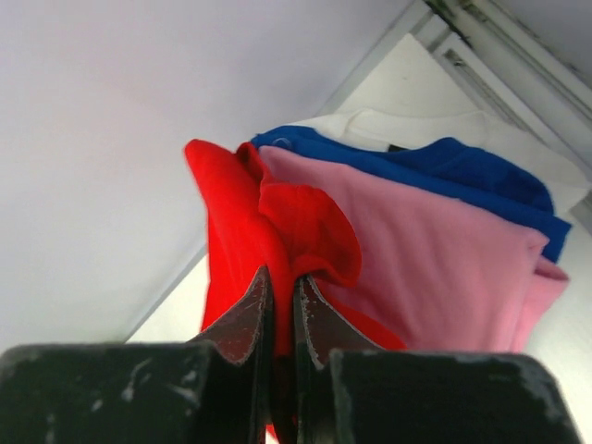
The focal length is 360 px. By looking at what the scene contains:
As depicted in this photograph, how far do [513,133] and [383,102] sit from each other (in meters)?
0.132

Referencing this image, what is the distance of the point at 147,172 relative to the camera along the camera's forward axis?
407 millimetres

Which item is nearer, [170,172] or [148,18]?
[148,18]

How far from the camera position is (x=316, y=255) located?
14.7 cm

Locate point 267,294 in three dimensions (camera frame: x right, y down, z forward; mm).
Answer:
(-8, 21, 110)

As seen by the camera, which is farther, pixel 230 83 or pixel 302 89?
pixel 302 89

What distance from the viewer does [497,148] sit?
0.264 m

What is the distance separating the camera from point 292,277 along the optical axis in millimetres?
125

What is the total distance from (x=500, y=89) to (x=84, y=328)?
747mm

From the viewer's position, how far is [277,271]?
0.407 feet

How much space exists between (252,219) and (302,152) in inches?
7.34

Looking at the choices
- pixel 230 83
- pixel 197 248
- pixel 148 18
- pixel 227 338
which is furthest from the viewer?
pixel 197 248

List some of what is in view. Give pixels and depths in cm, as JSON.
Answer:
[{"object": "pink shirt", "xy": [435, 268], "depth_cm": 23.2}, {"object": "blue shirt", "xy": [462, 166], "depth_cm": 23.4}]

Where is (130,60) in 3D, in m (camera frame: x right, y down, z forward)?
(-0.136, -0.136, 0.297)

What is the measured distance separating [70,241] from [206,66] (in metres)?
0.287

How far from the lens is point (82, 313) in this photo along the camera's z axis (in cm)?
61.8

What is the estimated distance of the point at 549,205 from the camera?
0.211 m

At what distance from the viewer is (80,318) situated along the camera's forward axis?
0.629 metres
